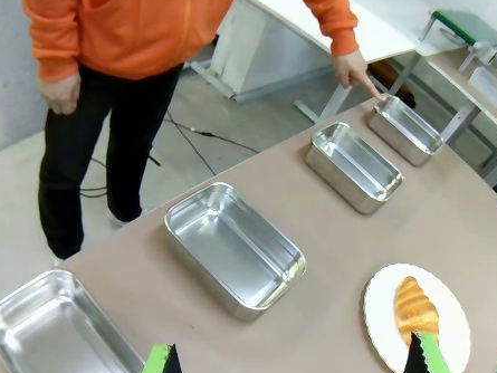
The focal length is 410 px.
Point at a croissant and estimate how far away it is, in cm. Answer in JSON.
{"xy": [419, 308], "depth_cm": 59.9}
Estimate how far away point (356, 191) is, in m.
0.708
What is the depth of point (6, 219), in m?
1.388
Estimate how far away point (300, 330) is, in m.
0.562
